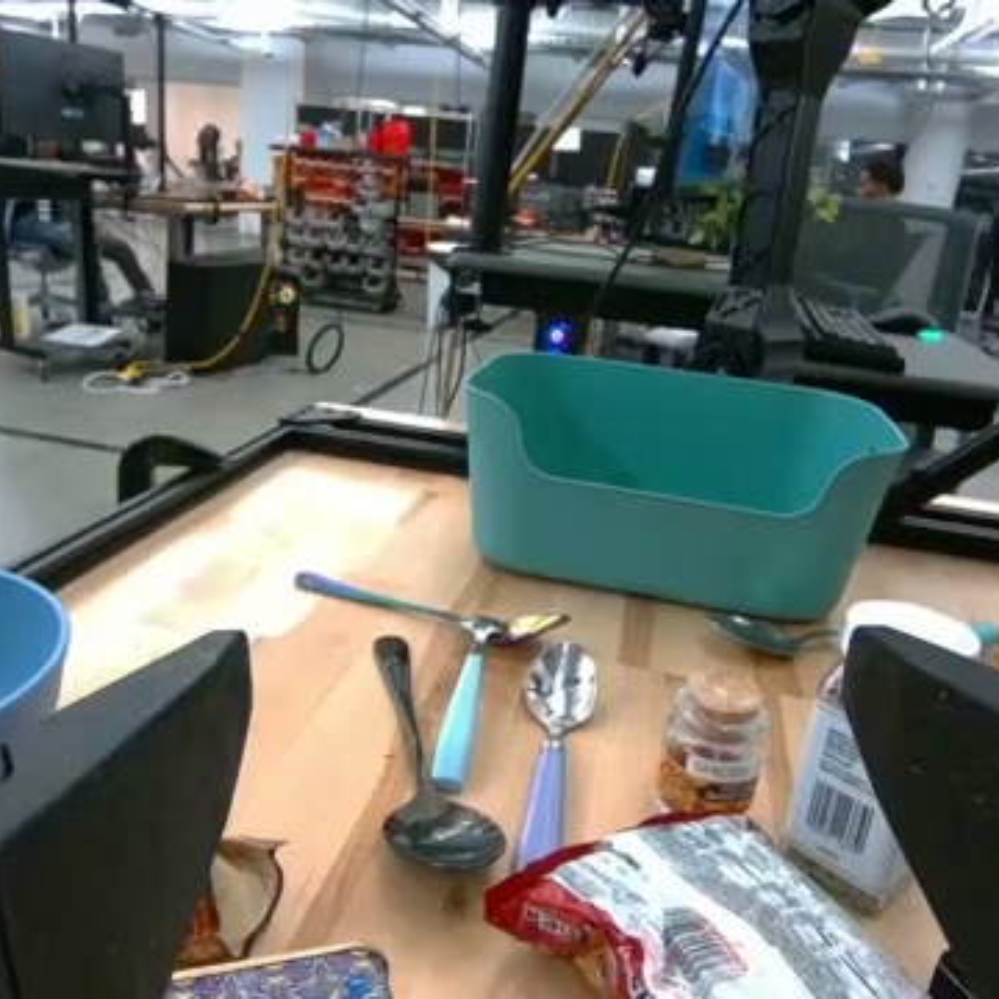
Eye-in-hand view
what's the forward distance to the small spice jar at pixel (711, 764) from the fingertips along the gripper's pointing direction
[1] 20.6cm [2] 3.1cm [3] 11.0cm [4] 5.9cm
1

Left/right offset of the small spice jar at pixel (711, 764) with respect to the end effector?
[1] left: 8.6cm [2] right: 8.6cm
2

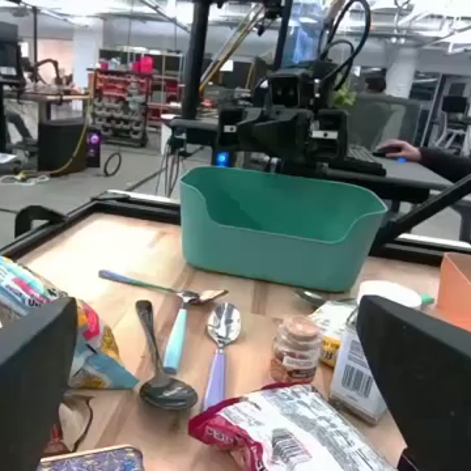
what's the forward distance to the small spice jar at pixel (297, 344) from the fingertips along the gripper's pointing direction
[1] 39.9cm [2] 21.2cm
2

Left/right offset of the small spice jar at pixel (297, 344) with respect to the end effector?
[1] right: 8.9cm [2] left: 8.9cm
1

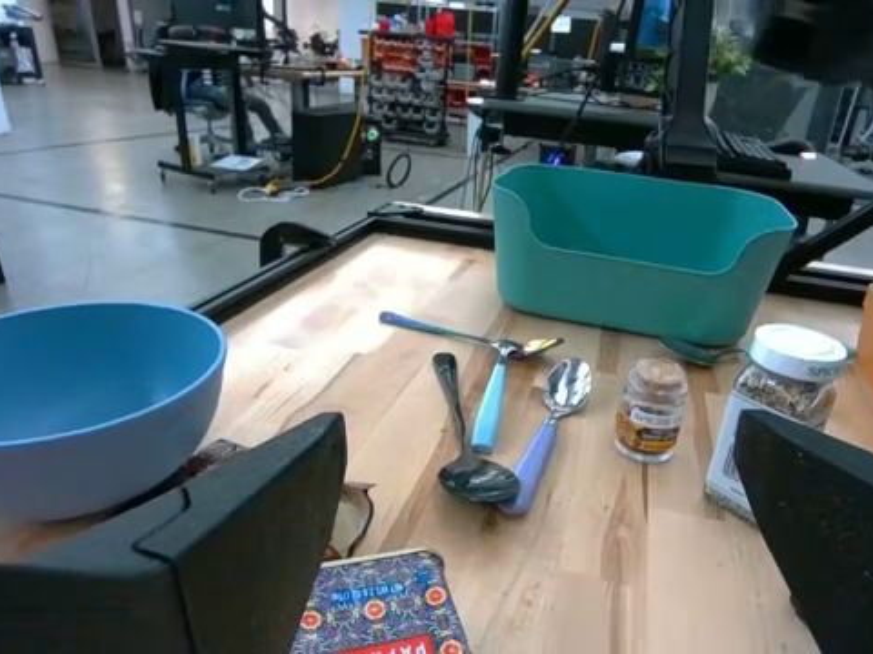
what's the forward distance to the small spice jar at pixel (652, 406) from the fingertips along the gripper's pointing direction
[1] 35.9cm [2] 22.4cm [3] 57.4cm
2

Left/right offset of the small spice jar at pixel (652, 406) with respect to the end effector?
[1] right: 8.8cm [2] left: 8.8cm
1

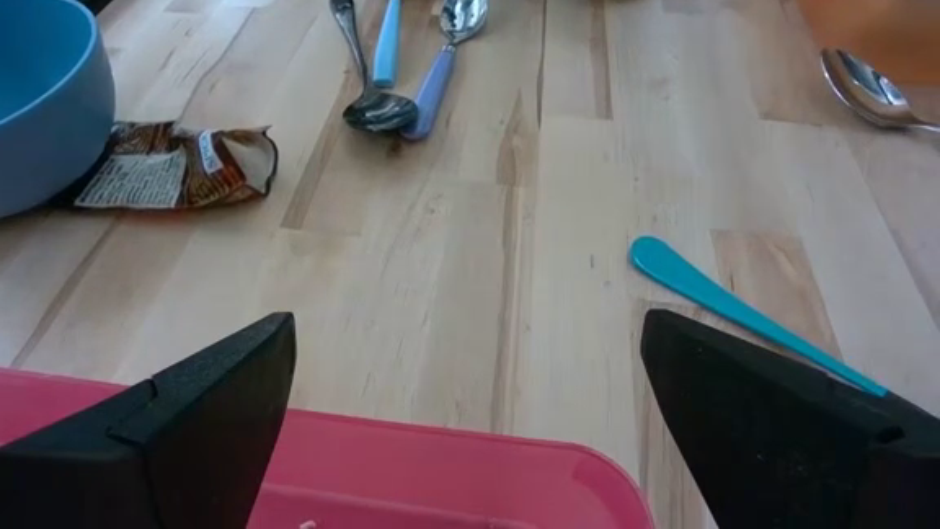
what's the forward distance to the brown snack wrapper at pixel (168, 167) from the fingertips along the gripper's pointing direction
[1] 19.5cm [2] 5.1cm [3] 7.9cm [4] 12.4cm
1

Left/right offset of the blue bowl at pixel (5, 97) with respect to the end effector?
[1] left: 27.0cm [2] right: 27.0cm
1

